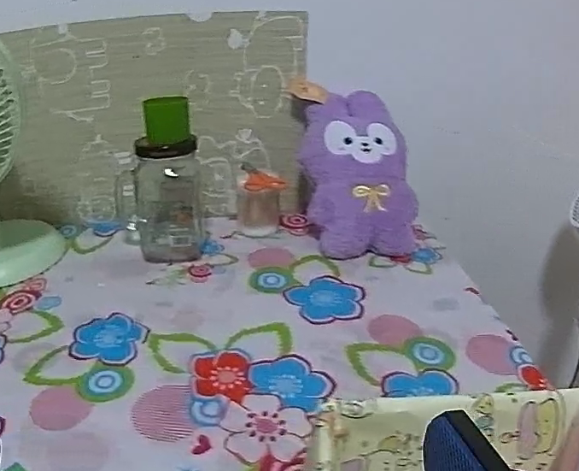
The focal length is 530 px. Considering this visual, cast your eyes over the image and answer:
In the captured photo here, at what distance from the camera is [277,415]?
0.380 metres

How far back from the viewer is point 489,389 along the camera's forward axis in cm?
40.9

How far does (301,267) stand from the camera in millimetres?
600

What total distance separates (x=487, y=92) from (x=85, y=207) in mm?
609

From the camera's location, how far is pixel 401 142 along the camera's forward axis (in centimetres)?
66.0

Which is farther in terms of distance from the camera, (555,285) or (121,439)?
(555,285)

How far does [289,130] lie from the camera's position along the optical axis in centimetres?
71.1

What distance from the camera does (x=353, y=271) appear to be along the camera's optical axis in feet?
1.946

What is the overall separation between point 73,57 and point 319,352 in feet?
1.609

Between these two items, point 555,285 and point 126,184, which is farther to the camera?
point 555,285

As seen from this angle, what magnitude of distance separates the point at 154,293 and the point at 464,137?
1.637 ft

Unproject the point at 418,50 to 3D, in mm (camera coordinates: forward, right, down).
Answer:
(689, 185, -256)

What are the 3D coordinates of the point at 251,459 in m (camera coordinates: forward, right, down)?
(0.338, -0.023, 0.153)

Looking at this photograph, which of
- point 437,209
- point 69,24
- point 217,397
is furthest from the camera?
point 437,209

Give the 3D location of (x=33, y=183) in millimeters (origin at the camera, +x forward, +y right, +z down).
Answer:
(682, -360, -78)

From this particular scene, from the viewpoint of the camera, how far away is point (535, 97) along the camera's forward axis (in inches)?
28.96

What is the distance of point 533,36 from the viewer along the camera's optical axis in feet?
2.287

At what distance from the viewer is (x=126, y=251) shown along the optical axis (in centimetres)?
63.0

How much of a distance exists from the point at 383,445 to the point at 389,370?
0.579 feet

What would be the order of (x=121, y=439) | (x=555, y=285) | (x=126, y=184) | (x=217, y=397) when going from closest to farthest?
(x=121, y=439) → (x=217, y=397) → (x=126, y=184) → (x=555, y=285)

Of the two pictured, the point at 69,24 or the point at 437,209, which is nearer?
the point at 69,24

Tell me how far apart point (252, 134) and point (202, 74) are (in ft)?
0.346

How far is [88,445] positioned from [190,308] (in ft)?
0.655
